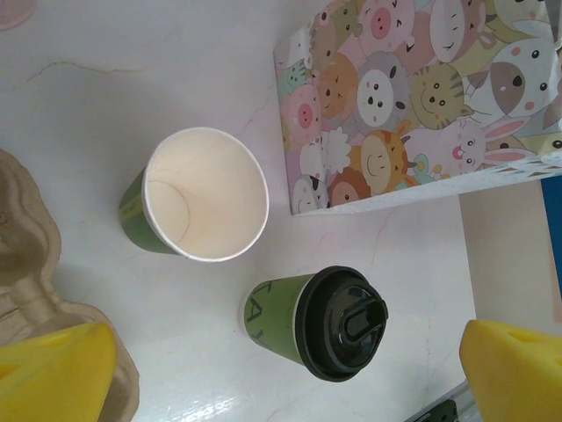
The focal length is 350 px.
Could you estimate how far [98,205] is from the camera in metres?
0.278

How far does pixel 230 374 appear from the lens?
1.076 feet

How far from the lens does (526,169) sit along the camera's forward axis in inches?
9.43

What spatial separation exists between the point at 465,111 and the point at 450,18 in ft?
0.237

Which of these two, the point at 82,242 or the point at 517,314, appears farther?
the point at 517,314

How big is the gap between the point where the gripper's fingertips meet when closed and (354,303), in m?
0.189

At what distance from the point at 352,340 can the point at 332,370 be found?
27 millimetres

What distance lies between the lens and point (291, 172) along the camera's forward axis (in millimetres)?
405

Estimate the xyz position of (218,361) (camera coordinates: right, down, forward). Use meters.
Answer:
(-0.059, 0.142, 0.322)

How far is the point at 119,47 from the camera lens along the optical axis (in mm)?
309

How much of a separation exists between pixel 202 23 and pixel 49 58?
0.529ft

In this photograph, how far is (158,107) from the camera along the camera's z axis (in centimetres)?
32.3

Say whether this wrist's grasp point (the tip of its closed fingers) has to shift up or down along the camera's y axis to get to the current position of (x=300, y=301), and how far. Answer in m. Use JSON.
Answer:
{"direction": "down", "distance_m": 0.034}

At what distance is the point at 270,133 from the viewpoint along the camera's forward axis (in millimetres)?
408

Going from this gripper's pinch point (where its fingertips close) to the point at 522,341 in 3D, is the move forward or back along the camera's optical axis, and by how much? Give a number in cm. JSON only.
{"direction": "back", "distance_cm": 1.7}

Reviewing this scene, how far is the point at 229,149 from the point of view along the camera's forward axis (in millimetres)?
245

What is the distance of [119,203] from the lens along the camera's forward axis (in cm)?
28.8

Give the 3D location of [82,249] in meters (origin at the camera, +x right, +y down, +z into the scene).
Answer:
(-0.154, 0.030, 0.266)

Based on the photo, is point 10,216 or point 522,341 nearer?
point 522,341

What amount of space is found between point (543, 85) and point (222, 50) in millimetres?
301

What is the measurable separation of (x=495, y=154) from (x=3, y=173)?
12.40 inches

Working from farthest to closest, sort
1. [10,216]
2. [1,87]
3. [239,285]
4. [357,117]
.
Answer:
[239,285] → [357,117] → [1,87] → [10,216]

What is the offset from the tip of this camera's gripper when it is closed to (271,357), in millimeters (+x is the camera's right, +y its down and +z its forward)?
(-12, 119, 267)

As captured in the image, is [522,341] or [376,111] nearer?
[522,341]

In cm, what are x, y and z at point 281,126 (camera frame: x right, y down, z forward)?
(0.0, -10.2, 42.1)

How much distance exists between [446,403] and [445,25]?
55.8 centimetres

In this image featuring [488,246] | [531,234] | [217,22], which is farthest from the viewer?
[488,246]
